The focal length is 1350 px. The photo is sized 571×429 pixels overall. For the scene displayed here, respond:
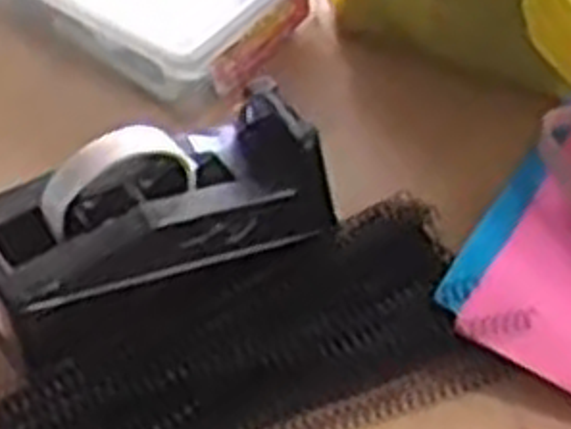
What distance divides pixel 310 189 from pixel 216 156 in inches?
2.27

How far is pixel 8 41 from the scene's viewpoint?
0.961 meters

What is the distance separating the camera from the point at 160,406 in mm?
723

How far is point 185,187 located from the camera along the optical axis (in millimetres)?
742

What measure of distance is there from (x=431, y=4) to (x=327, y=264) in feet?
0.666

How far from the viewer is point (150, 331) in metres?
0.728

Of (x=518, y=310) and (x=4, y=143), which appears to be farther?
(x=4, y=143)

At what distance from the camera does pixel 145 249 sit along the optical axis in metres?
0.711

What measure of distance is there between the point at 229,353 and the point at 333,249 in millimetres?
87

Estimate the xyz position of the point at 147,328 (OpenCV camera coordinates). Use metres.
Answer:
(-0.074, 0.061, 0.728)

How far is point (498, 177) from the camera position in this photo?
84.9 centimetres

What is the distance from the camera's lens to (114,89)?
2.987ft

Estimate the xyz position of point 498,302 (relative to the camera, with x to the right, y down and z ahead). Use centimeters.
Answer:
(11.8, 4.9, 74.6)

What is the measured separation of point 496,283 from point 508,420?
0.248 ft

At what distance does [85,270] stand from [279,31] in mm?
284

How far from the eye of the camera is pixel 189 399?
2.391 ft

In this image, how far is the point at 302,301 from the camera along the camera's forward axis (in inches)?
29.95

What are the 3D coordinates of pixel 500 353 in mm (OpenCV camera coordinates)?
(118, 76, 742)

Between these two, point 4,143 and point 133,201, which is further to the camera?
point 4,143

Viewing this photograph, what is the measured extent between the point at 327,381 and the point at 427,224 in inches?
4.64
